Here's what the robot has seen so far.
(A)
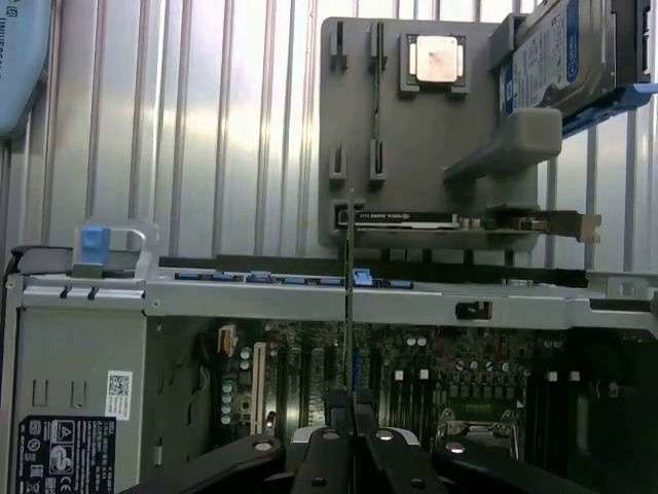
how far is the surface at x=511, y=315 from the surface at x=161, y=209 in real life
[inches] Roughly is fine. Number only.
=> 12
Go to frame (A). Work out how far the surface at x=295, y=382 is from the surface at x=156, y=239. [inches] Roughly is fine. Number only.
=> 7
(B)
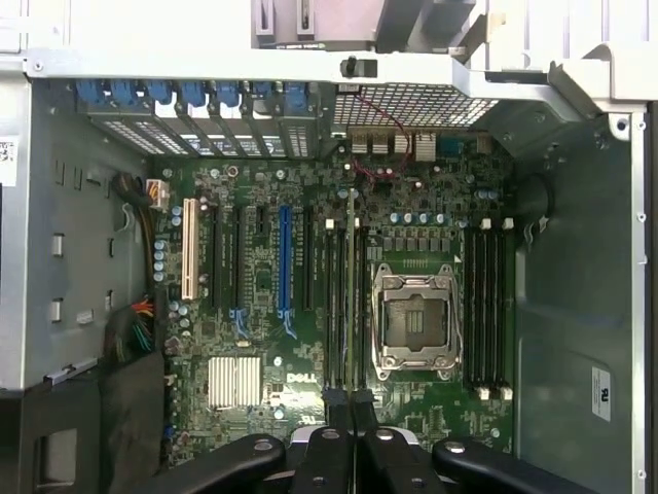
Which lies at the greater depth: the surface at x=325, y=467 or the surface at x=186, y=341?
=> surface at x=186, y=341
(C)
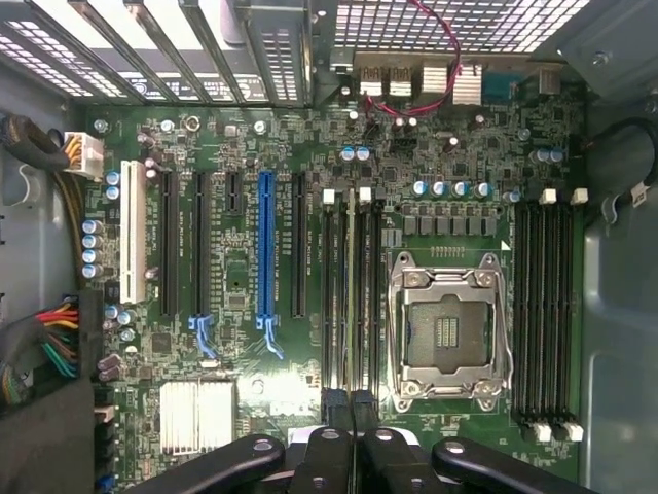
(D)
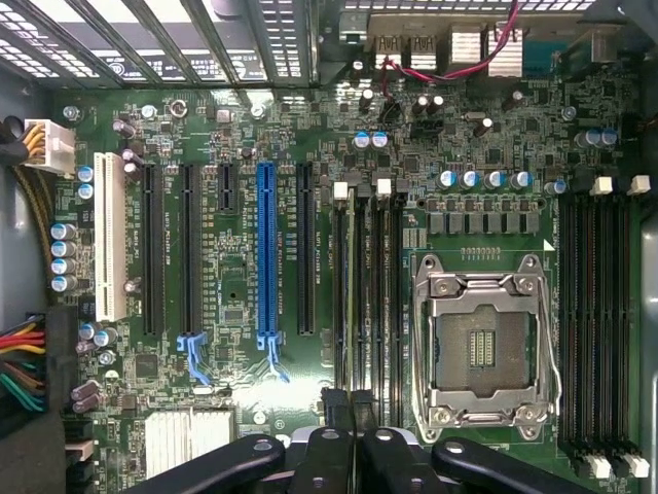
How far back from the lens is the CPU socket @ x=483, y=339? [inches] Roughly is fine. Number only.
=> 9
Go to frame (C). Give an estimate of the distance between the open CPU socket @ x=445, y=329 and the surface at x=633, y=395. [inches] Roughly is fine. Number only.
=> 4
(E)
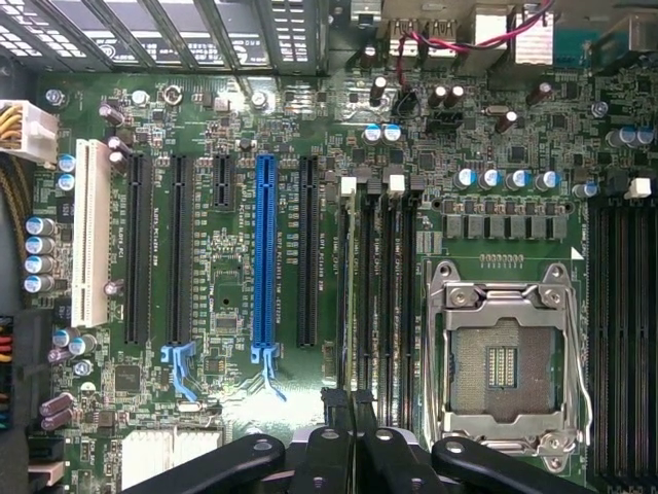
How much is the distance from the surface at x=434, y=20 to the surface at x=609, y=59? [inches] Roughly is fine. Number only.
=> 3
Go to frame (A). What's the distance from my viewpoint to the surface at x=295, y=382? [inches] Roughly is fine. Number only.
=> 14
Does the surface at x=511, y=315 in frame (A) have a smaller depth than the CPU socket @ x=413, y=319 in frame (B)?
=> Yes.
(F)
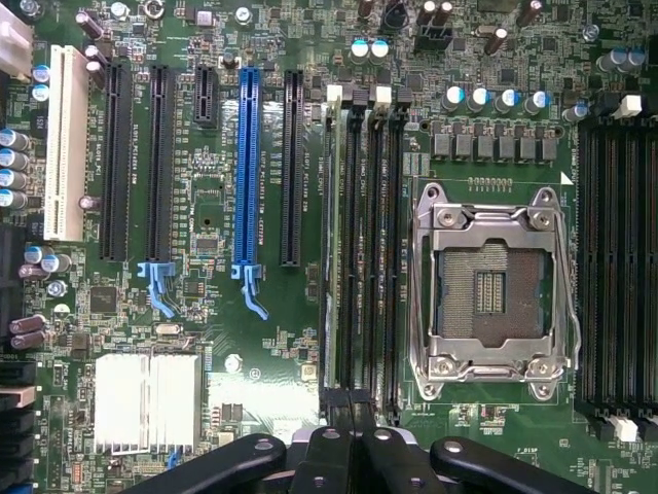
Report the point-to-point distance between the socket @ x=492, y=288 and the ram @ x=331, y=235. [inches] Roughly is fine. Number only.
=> 3
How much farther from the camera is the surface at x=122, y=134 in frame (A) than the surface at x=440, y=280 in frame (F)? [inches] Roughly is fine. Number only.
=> 7
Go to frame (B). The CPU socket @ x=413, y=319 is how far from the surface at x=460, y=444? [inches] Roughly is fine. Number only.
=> 11
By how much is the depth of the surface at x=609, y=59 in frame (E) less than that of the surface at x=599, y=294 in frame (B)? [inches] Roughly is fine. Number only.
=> 2
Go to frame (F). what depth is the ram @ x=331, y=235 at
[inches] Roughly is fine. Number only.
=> 8
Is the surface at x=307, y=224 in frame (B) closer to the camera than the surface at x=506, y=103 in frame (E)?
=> No.
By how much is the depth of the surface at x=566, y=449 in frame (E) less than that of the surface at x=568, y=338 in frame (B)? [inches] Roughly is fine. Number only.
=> 3
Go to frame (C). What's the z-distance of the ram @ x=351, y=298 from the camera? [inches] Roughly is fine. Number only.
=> 10
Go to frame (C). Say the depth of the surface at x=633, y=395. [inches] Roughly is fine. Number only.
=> 9
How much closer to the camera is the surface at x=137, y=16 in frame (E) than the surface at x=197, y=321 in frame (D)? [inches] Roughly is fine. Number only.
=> 2
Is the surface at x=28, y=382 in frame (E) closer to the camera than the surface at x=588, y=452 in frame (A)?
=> Yes.
